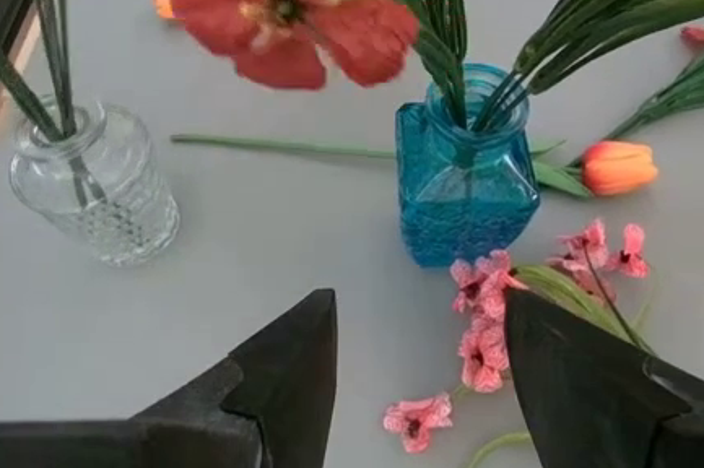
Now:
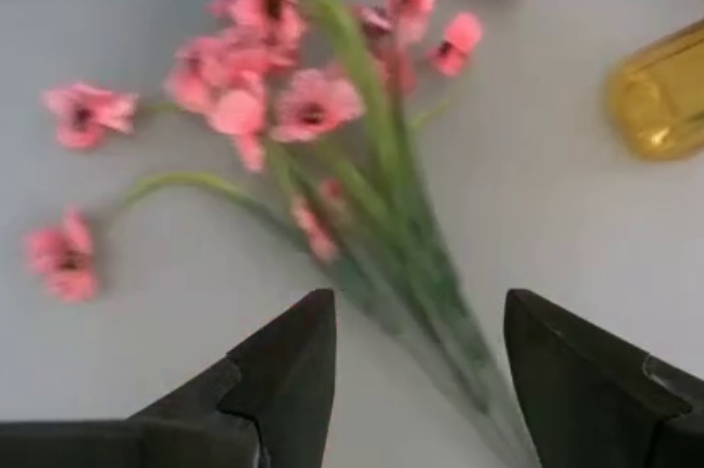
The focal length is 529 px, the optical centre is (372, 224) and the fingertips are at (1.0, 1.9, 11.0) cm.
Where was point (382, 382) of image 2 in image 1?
out of view
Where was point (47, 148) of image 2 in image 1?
[395, 460]
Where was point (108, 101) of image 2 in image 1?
[431, 409]
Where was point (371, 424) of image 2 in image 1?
out of view
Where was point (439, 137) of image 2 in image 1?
[657, 325]
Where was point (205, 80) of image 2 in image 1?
[491, 367]
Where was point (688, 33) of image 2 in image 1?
out of view
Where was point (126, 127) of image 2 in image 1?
[450, 423]
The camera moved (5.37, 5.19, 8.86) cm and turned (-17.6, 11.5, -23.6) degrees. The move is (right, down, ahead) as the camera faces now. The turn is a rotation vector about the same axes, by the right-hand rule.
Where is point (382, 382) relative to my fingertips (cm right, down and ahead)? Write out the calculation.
Same point in image 1: out of view, so can't triangulate
Depth ≈ 23.6 cm
Right of the camera = (x − centre x) × depth / focal length = (382 − 372) × 23.6 / 529 = 0.4 cm
Down from the camera = (y − centre y) × depth / focal length = (382 − 224) × 23.6 / 529 = 7.0 cm
From the fingertips = (right, down, depth) − fingertips = (0.4, 7.0, 23.6) − (1.0, 1.9, 11.0) = (-0.6, 5.1, 12.6) cm
Between the fingers? no
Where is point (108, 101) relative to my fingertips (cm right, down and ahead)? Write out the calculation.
Same point in image 1: (431, 409)
Lens distortion: small
Corrected for the turn = (431, 409) rotated by (17.6, -11.5, 23.6) degrees = (283, 230)
Disparity in x = 283 − 108 = 175 px
Pixels from centre = 283 − 372 = -89 px
Depth = (focal length × move right − pixels from centre × move ahead) / disparity = (529 × 5.37 − (-89) × 8.86) / 175 = (2840.73 − (-788.54)) / 175 = 3629.27 / 175 = 20.7 cm
Right of the camera ≈ -10.5 cm
Down from the camera ≈ -4.9 cm
From the fingertips = (right, down, depth) − fingertips = (-10.5, -4.9, 20.7) − (1.0, 1.9, 11.0) = (-11.5, -6.8, 9.7) cm
Between the fingers? no
